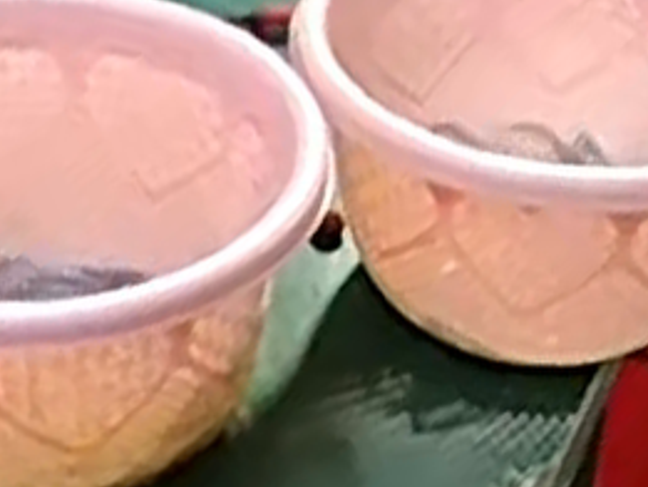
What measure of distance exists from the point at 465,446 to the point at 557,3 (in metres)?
0.149

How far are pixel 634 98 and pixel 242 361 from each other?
0.177 metres

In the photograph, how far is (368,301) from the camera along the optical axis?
0.529m

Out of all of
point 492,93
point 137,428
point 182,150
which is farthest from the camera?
point 492,93

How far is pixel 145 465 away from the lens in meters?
0.456

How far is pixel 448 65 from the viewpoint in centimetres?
57.3

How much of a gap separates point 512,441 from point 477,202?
0.244 ft

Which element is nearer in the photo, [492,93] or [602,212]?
[602,212]

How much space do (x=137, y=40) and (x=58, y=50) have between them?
23 millimetres

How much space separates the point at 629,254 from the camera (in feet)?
1.565

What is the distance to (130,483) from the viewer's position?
45.8 cm

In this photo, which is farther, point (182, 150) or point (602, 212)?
point (182, 150)

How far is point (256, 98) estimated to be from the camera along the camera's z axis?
1.596 feet

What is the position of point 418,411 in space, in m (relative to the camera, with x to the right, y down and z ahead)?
(0.027, 0.047, 0.506)

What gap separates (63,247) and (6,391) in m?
0.122

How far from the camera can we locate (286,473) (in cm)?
48.9

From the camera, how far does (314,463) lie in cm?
49.0

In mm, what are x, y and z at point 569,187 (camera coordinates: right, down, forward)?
(63, -14, 458)

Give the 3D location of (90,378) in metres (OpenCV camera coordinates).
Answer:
(-0.054, 0.032, 0.423)

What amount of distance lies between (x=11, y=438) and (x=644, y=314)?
17.9 cm

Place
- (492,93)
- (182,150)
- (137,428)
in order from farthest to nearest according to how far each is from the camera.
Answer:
(492,93) → (182,150) → (137,428)

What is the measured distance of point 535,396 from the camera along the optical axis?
1.677ft
